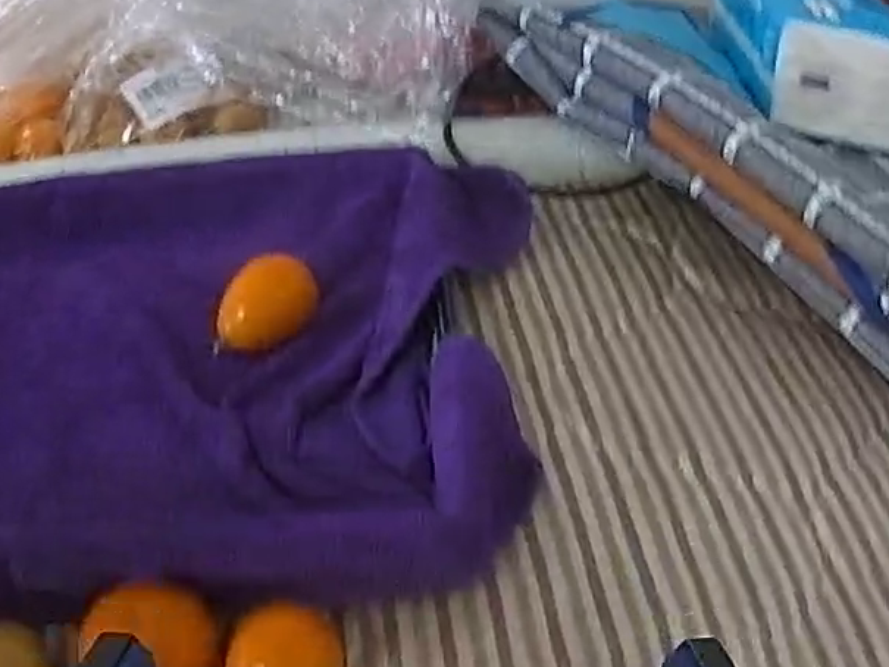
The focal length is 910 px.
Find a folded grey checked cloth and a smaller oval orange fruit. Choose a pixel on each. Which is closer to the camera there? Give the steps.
Folded grey checked cloth: at (873, 238), depth ≈ 29.5 cm
Smaller oval orange fruit: at (268, 301), depth ≈ 32.7 cm
Compare the depths: 29.5 < 32.7
Closer to the camera: folded grey checked cloth
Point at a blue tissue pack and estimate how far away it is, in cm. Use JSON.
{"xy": [822, 47], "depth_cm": 35.9}
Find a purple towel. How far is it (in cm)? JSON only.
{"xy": [93, 445], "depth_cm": 31.0}
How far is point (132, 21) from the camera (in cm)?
43.3
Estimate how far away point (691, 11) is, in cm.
50.7
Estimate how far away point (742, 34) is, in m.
0.43
